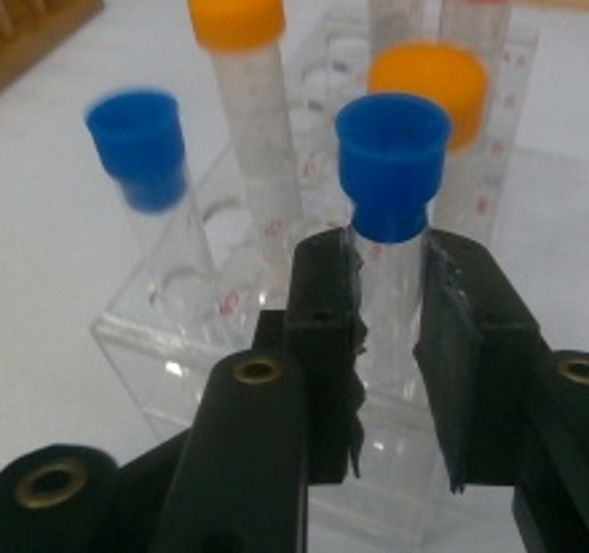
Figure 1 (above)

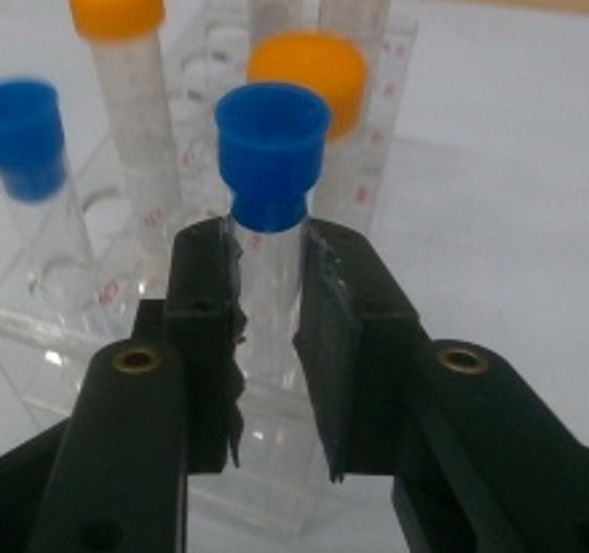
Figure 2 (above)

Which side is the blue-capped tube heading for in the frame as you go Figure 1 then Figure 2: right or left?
left

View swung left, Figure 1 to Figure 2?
no

